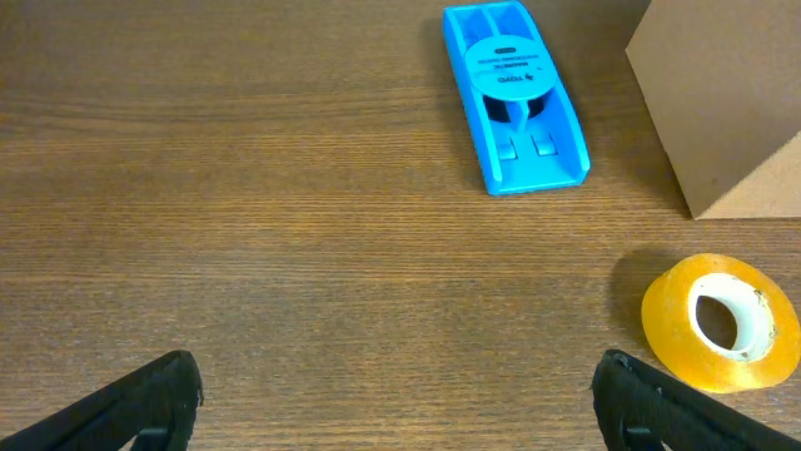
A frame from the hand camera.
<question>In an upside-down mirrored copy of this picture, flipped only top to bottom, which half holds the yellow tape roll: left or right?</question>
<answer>right</answer>
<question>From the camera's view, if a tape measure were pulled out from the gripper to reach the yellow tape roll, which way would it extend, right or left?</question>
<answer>right</answer>
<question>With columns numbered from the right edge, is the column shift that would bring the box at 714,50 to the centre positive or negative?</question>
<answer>positive</answer>
